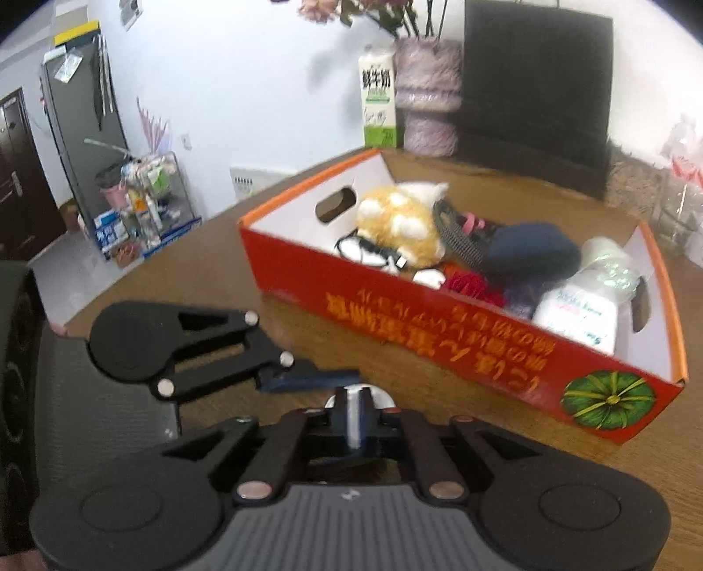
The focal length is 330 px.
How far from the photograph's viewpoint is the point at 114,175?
171.5cm

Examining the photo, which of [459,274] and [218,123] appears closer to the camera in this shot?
[459,274]

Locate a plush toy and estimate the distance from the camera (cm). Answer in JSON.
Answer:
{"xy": [398, 224], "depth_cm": 27.7}

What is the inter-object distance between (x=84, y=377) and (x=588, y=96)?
1.999 ft

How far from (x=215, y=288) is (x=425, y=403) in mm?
231

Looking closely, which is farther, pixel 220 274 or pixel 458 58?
pixel 458 58

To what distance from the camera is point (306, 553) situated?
38 millimetres

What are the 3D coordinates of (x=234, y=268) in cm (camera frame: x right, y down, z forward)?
(-12.6, -5.3, 33.2)

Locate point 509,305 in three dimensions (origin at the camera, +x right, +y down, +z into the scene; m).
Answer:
(0.124, -0.010, 0.238)

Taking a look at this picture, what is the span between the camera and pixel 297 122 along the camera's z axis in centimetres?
84.2

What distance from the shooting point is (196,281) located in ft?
1.062

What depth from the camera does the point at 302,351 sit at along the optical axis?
0.240 m

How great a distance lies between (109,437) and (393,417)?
0.356ft

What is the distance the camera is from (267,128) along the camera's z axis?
93.0cm

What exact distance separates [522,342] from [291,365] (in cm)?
12.2

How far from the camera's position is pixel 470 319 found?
0.550 ft

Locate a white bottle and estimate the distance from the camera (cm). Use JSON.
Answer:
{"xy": [580, 312], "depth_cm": 17.9}

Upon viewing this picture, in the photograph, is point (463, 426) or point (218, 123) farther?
point (218, 123)

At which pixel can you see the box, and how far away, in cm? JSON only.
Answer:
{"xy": [440, 347], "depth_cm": 19.9}

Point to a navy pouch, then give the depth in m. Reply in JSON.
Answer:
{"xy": [530, 255], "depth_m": 0.183}

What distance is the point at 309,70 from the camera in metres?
0.695
